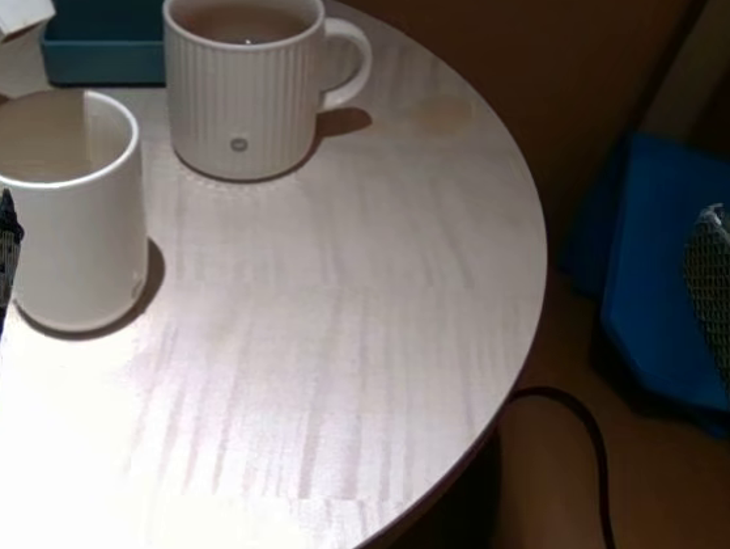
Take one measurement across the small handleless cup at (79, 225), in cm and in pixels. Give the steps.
Physical size ~ 11.9 cm
Edge pixels: (39, 92), (110, 325)
Size in pixels = sqrt((110 - 39)**2 + (325 - 92)**2) = 244 px
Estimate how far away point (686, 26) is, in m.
0.80
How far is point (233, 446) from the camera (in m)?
0.38
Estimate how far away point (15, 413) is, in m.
0.39
